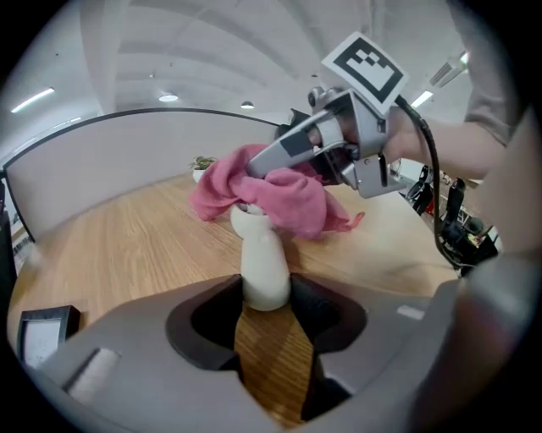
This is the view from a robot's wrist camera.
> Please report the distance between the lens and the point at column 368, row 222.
Its depth is about 21.8 cm.
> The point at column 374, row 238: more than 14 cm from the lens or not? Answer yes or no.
yes
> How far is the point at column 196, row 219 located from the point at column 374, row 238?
Around 29.6 cm, point to point.
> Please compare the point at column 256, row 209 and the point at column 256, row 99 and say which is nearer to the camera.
That would be the point at column 256, row 209.
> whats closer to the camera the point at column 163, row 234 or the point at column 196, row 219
The point at column 163, row 234 is nearer the lens.
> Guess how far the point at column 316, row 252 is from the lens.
Depth: 15.1 cm.
